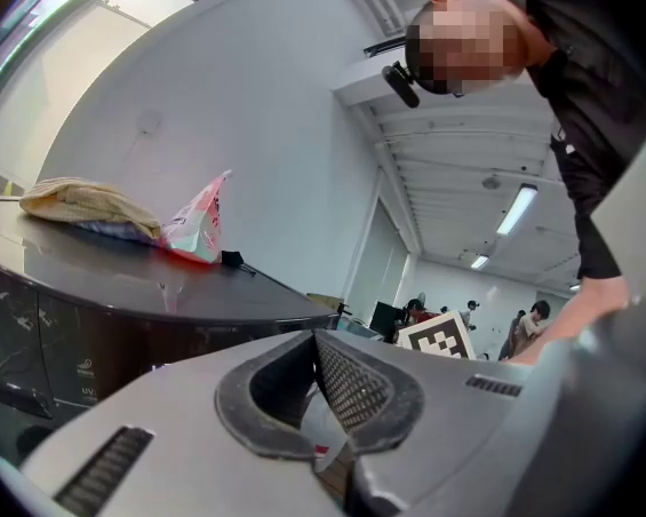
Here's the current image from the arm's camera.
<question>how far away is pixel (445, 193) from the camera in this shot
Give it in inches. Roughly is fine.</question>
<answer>92 inches</answer>
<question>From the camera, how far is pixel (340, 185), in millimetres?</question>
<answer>1503 millimetres</answer>
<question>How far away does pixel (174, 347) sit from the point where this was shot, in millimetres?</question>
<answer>102 millimetres</answer>
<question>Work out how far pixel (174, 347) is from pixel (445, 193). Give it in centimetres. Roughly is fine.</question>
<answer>325 centimetres</answer>
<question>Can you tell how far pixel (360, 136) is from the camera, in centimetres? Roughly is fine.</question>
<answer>161 centimetres</answer>
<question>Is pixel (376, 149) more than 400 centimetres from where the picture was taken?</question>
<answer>No</answer>
